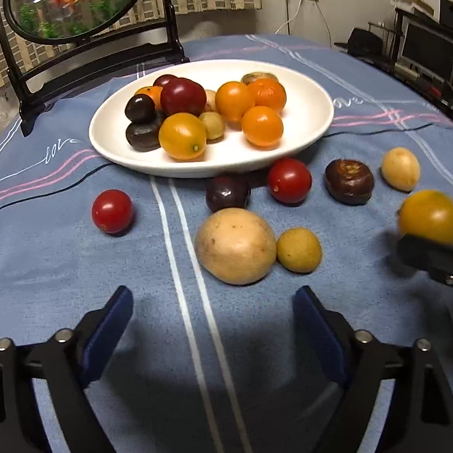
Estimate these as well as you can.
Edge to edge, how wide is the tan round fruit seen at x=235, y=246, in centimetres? That'd be about 4.4 cm.
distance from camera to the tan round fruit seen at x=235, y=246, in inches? It's about 4.6 in away.
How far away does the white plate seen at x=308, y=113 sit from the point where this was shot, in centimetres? 21.5 cm from the camera.
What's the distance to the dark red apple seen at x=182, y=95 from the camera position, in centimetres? 17.7 cm, roughly.
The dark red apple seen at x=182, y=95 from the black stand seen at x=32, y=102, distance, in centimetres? I'd say 41.8 cm.
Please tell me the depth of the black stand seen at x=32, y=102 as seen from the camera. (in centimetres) It's about 34.0 cm away.
